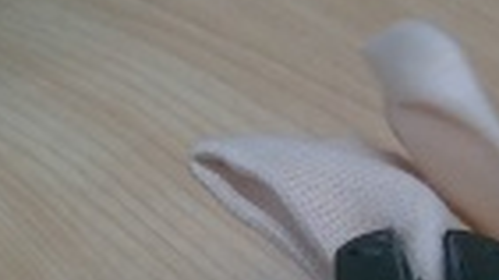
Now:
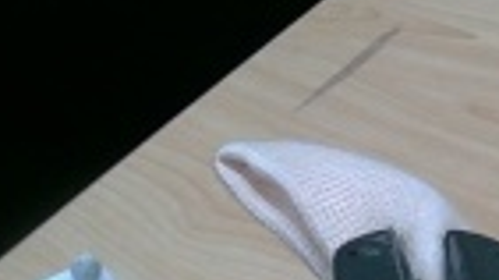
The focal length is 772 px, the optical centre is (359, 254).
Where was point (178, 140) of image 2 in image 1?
out of view
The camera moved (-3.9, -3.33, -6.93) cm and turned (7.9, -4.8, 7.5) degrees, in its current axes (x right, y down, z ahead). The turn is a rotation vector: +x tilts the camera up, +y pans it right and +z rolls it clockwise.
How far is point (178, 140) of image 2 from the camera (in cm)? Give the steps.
Match in image 1: out of view, so can't triangulate
Depth ≈ 43.9 cm
